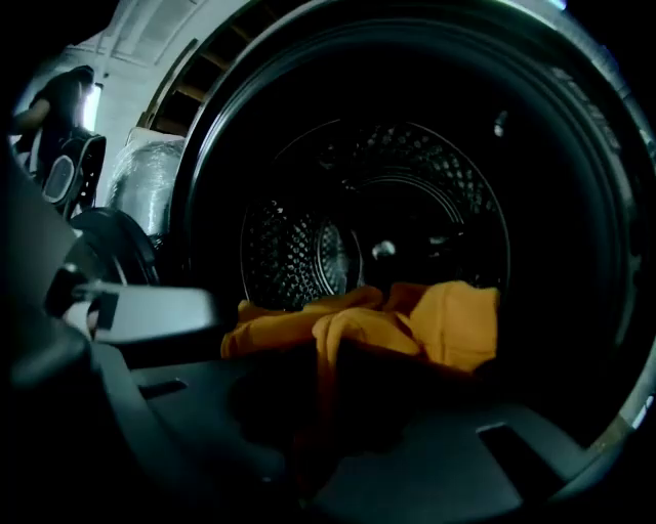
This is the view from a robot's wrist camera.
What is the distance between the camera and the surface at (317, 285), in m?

0.558 metres.

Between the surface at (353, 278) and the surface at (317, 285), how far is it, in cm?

13.2 centimetres.

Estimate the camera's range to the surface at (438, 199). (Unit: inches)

15.0 inches.

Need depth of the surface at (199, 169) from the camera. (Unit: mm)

133 millimetres.

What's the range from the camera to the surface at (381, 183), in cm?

46.0 centimetres.

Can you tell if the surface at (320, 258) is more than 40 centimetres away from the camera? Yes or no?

Yes.

